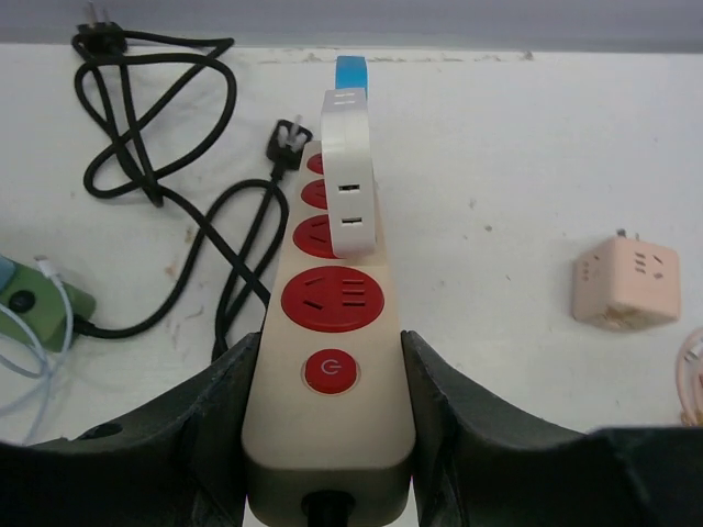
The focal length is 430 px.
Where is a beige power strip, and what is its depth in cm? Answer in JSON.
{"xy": [331, 427], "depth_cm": 10.4}
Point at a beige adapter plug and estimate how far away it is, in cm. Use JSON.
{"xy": [626, 279], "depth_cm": 31.3}
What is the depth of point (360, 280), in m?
0.150
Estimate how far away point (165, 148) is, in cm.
37.2
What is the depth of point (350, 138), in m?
0.139
